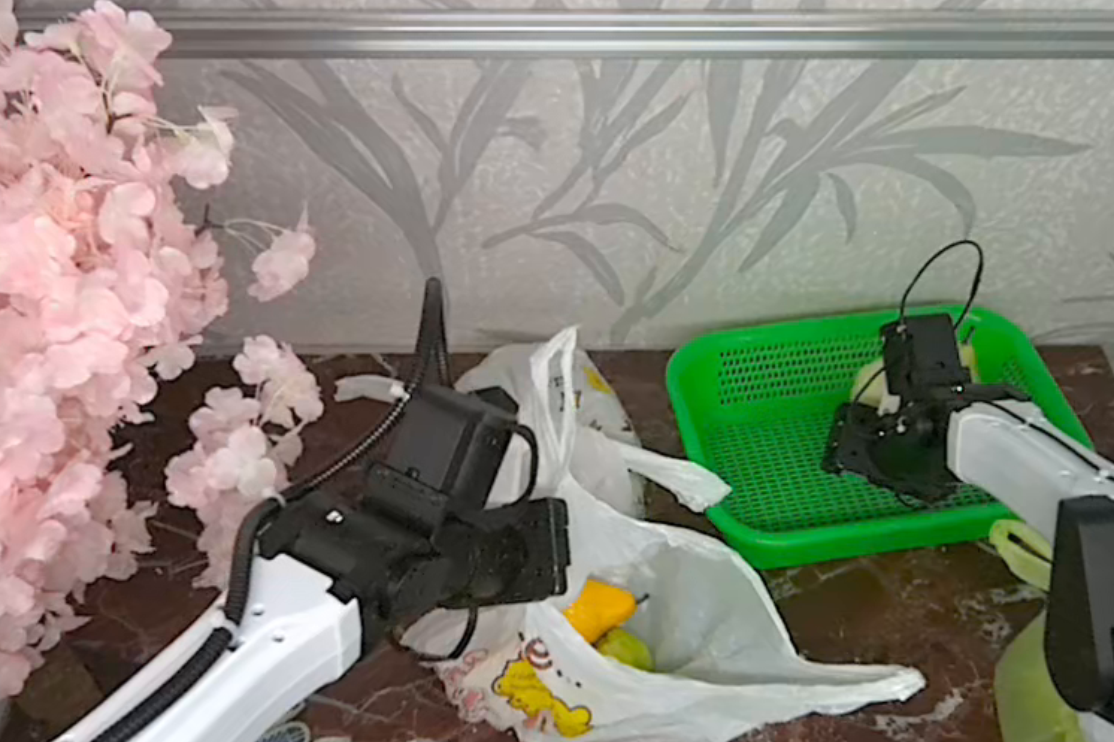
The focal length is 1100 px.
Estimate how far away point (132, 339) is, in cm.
58.3
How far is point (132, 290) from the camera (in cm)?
56.4
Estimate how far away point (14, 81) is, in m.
0.581
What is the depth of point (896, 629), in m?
1.014
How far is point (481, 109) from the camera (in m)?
1.043
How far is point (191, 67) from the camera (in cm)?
100.1
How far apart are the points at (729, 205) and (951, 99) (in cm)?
23.4
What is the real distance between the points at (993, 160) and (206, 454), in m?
0.827
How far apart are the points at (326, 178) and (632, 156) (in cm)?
30.7
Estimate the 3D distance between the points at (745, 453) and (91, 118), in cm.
73.0
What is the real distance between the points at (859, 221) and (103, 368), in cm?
81.2
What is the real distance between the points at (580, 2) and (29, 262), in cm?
58.0
